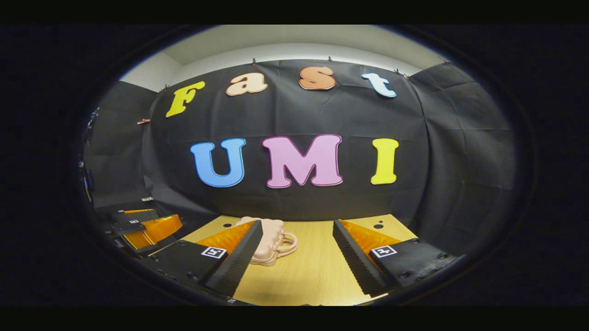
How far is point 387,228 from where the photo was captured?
23.85 inches

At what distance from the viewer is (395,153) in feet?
1.975

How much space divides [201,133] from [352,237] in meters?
0.825

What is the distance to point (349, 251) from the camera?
0.089 meters

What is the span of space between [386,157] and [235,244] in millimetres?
766

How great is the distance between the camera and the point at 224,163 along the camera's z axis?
2.273ft

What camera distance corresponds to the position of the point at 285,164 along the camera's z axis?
653mm

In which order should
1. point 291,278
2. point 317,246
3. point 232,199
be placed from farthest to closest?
point 232,199 > point 317,246 > point 291,278

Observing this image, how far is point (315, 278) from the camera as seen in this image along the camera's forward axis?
360 millimetres

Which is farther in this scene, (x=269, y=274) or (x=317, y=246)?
(x=317, y=246)

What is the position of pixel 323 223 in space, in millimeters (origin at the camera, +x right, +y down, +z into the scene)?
(161, 300, 739)

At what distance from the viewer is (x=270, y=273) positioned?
15.39 inches

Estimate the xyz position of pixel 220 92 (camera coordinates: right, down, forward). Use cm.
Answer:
(-43.0, -55.6, 55.4)

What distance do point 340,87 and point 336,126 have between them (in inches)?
10.66

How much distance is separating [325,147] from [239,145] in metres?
0.420

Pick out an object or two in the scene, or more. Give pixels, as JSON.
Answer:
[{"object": "suitcase", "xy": [269, 243]}]

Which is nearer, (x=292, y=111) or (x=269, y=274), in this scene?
(x=269, y=274)

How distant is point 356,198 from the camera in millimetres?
688
